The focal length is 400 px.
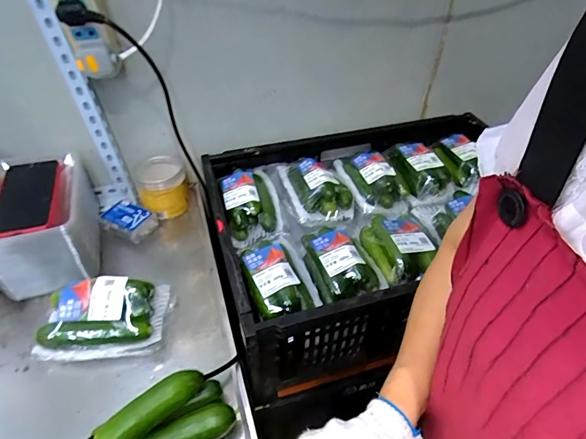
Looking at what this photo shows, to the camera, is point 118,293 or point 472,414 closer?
point 472,414

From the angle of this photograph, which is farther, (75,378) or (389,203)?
(389,203)

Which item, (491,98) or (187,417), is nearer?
(187,417)

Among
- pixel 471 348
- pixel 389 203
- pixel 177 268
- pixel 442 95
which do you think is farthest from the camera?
pixel 442 95

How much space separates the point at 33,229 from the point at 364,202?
1.729 feet

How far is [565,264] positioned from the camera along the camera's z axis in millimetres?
201

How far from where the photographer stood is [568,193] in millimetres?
220

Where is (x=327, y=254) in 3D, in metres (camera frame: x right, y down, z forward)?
(0.051, 0.053, 0.598)

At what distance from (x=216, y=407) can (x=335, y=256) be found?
0.258 meters

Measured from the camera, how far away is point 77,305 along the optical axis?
1.696 ft

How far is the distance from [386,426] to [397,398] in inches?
1.07

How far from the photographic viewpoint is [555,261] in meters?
0.208

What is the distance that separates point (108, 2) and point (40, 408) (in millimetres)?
528

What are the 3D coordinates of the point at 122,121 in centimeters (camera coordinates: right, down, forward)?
(-29.6, -17.1, 69.8)

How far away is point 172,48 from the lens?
1.992 ft

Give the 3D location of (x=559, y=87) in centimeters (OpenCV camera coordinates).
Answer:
(15.5, -7.7, 23.3)

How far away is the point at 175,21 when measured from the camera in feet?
1.850

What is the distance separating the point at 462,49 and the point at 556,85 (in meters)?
0.636

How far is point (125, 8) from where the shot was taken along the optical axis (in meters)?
0.562

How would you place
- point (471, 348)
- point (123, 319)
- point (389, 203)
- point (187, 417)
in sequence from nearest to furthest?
point (471, 348), point (187, 417), point (123, 319), point (389, 203)

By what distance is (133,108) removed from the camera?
0.678 metres

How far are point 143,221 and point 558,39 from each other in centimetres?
87.5

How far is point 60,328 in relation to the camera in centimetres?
51.0
